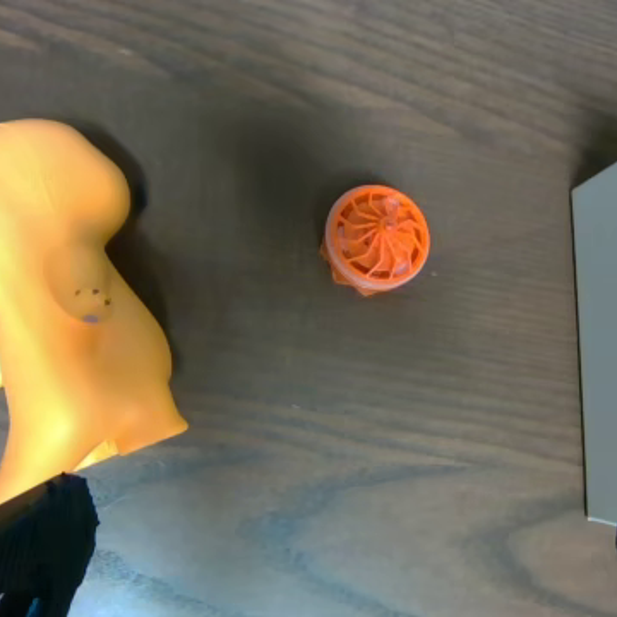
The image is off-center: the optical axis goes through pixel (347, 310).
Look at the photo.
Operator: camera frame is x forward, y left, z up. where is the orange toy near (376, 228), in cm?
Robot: (26.5, -1.3, 3.8)
